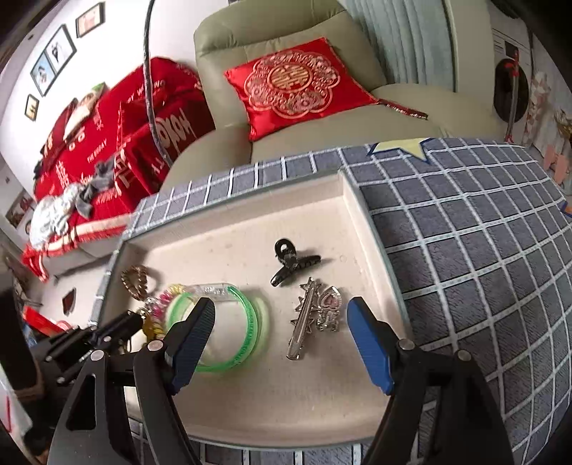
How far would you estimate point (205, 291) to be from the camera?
0.173 m

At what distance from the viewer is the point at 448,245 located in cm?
15.1

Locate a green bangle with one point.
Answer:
(251, 322)

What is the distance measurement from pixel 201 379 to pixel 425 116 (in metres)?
0.675

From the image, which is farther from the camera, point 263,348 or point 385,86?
point 385,86

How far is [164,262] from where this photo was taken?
0.242 m

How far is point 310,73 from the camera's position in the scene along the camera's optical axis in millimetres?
542

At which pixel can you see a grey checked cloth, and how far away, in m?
(464,250), 0.143 m

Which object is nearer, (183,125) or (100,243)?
(183,125)

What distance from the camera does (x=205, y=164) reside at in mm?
498

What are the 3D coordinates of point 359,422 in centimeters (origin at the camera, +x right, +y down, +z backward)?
(5.2, 11.6, -10.1)

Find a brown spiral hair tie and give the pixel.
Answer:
(138, 281)

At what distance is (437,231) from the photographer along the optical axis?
0.163 meters

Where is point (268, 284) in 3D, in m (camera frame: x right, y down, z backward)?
(-0.010, 0.033, -0.183)

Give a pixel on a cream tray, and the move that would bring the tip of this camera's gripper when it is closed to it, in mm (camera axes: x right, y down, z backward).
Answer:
(250, 404), offset (-22, 79, 2)

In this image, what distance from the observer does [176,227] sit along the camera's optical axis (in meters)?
0.239

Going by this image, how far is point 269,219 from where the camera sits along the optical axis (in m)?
0.228

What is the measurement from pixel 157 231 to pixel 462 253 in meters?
0.327

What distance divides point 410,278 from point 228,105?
88.8cm

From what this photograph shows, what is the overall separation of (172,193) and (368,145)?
0.319m

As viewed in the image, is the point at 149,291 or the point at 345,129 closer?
the point at 149,291
